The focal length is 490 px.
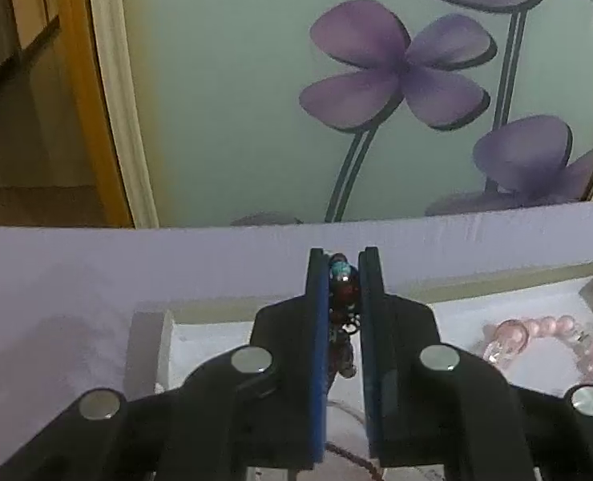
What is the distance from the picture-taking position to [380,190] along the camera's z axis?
2.556 feet

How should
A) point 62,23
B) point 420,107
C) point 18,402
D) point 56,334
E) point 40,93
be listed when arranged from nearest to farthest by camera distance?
point 18,402
point 56,334
point 62,23
point 420,107
point 40,93

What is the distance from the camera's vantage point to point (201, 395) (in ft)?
0.253

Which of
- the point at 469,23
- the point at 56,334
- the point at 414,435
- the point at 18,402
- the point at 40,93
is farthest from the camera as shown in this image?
the point at 40,93

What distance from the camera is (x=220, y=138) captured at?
68.4 centimetres

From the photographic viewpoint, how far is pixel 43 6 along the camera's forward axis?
2.385 m

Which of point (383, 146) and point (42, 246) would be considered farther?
point (383, 146)

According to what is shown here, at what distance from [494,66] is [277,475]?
0.614 meters

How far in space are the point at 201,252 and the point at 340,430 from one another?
0.157 metres

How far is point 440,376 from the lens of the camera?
0.076 m

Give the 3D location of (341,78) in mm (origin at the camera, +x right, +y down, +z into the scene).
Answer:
(59, -215, 630)

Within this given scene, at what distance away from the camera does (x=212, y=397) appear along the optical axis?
0.251 ft

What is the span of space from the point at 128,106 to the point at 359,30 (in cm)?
32.4

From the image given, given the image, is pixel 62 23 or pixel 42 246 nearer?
pixel 42 246

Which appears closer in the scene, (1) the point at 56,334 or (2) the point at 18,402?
(2) the point at 18,402

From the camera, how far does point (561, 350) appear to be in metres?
0.274

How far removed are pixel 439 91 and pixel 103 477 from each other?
68.1 cm

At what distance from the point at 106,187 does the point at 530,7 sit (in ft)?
2.186

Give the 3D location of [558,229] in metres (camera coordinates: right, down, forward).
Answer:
(0.208, -0.002, 0.357)

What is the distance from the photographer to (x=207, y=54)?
0.591 meters

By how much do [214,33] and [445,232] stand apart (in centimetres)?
39.5

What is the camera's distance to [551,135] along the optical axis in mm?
725

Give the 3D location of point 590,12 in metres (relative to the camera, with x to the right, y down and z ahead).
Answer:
(0.429, -0.318, 0.566)
